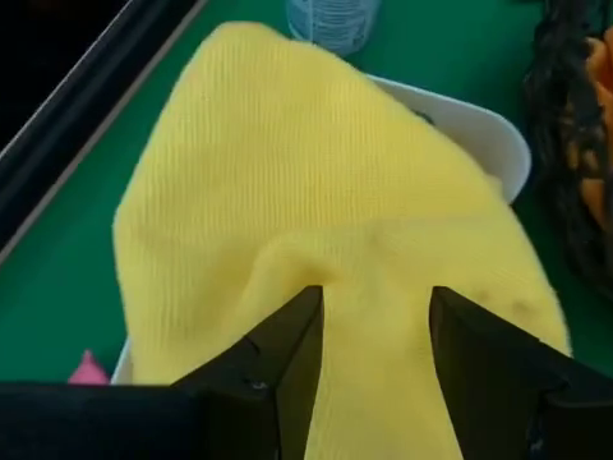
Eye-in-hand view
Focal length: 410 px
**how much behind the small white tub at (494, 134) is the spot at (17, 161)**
5.5 centimetres

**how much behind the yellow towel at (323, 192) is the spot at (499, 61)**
12.6 centimetres

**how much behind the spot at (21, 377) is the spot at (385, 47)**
4.3 centimetres

